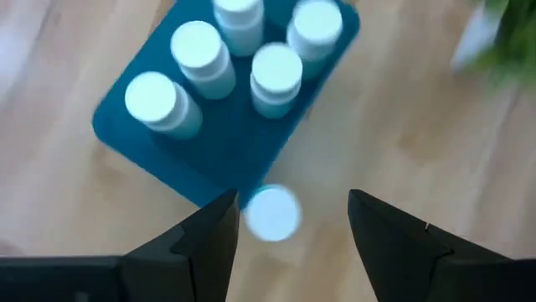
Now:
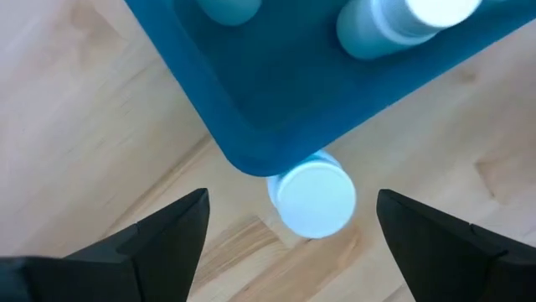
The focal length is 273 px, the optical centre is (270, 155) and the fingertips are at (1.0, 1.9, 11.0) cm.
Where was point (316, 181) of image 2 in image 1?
[268, 201]
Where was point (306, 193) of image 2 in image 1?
[266, 211]
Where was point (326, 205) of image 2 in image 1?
[281, 212]
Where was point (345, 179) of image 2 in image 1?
[285, 192]
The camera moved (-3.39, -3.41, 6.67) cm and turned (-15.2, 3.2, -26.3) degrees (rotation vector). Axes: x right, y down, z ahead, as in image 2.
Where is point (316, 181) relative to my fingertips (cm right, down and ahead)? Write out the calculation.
Match in image 1: (268, 201)
Lens distortion: small
With the camera's turn undone = (268, 201) rotated by (15.2, -3.2, 26.3) degrees = (250, 121)
Shift in x = 250 - 316 = -66 px
Pixels from centre = 250 - 270 = -20 px
Depth = (focal length · move right - pixels from centre · move ahead) / shift = (273 · (-3.39) - (-20) · 6.67) / (-66) = (-925.47 - (-133.4)) / (-66) = -792.07 / (-66) = 12.0 cm
Right of the camera = (x - centre x) · depth / focal length = (316 - 270) · 12.0 / 273 = 2.0 cm
Down from the camera = (y - centre y) · depth / focal length = (181 - 155) · 12.0 / 273 = 1.1 cm
From the fingertips = (right, down, depth) - fingertips = (2.0, 1.1, 12.0) - (1.0, 1.9, 11.0) = (1.0, -0.8, 1.0) cm
Would closing now pinch that exact spot? maybe
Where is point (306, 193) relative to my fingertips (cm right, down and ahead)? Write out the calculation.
Match in image 1: (266, 211)
Lens distortion: small
With the camera's turn undone = (266, 211) rotated by (15.2, -3.2, 26.3) degrees = (244, 129)
Shift in y = 129 - 193 = -64 px
Pixels from centre = 129 - 155 = -26 px
Depth = (focal length · move down - pixels from centre · move ahead) / shift = (273 · (-3.41) - (-26) · 6.67) / (-64) = (-930.93 - (-173.42)) / (-64) = -757.51 / (-64) = 11.8 cm
Right of the camera = (x - centre x) · depth / focal length = (306 - 270) · 11.8 / 273 = 1.6 cm
Down from the camera = (y - centre y) · depth / focal length = (193 - 155) · 11.8 / 273 = 1.6 cm
From the fingertips = (right, down, depth) - fingertips = (1.6, 1.6, 11.8) - (1.0, 1.9, 11.0) = (0.6, -0.3, 0.8) cm
Would closing now pinch that exact spot? maybe
